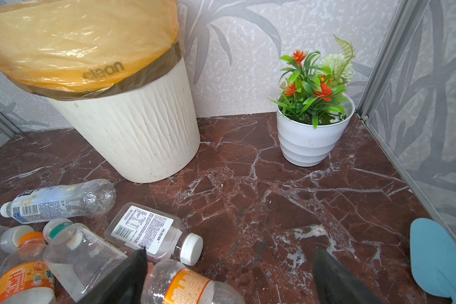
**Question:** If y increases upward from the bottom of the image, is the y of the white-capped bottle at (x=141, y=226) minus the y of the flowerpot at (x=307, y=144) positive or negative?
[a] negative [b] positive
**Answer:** a

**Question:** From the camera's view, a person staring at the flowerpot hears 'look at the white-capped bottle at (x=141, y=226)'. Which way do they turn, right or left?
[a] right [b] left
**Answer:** b

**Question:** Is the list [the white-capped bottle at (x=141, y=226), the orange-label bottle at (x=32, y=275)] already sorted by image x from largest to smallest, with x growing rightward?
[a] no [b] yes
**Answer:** b

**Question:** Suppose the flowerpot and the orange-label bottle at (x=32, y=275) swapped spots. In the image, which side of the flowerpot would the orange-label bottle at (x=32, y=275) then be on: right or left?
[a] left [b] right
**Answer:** b

